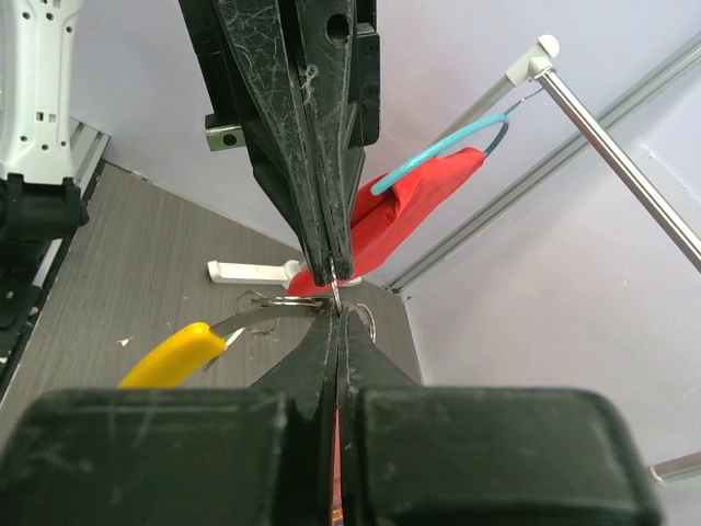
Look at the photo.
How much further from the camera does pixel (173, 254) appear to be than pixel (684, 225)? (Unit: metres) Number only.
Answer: 0.255
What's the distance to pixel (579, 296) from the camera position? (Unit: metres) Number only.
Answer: 0.752
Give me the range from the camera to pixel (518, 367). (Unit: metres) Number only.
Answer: 0.793
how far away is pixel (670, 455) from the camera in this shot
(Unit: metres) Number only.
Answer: 0.581
